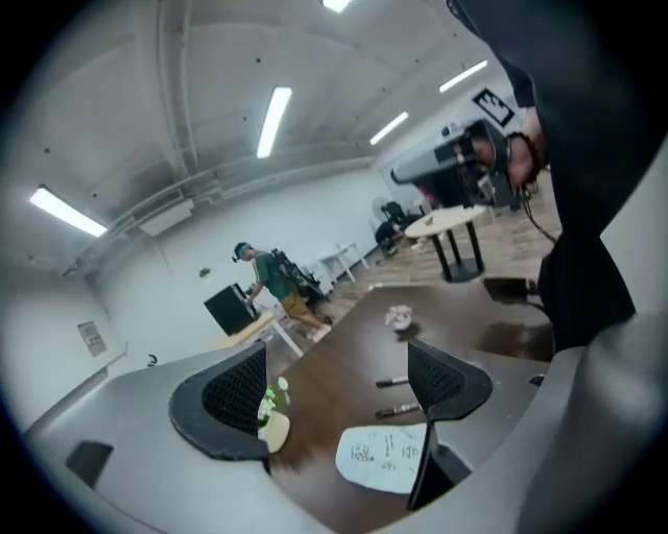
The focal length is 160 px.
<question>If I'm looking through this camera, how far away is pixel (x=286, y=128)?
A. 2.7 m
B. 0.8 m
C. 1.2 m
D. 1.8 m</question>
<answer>A</answer>
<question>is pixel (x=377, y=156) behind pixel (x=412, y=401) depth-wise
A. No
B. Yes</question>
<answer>B</answer>
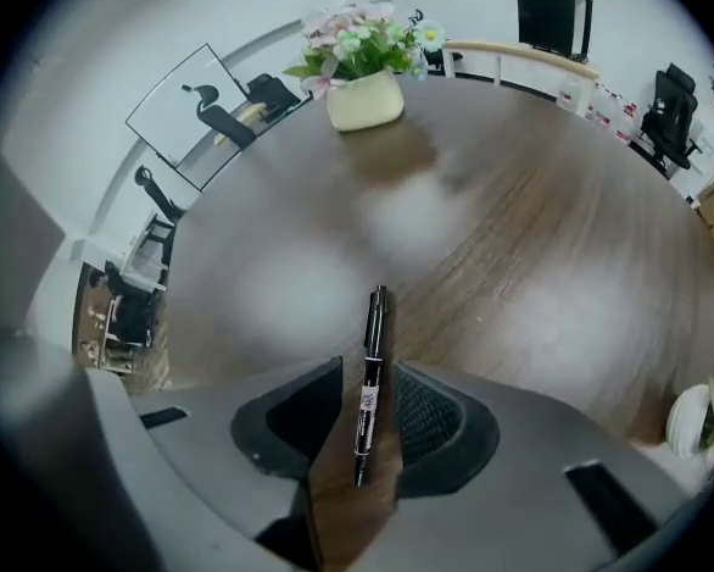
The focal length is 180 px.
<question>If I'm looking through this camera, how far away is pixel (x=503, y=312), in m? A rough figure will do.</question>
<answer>0.1 m</answer>
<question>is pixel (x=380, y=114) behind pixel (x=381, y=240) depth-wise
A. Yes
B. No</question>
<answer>A</answer>
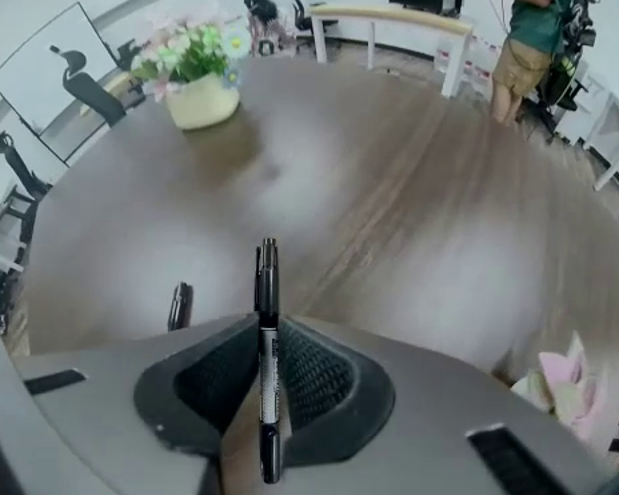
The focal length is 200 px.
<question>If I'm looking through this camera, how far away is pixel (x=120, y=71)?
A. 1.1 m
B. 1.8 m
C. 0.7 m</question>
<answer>A</answer>
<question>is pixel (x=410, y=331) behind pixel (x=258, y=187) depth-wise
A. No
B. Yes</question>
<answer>A</answer>
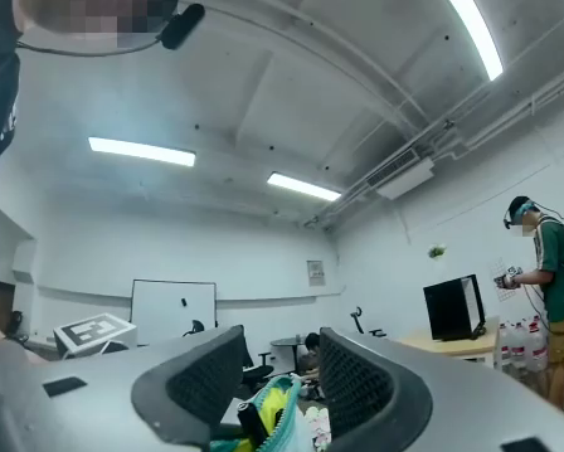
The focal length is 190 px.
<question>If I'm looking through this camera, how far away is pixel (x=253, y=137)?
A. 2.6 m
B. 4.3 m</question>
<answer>A</answer>
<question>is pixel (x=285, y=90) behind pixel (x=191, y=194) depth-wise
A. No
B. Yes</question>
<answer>A</answer>
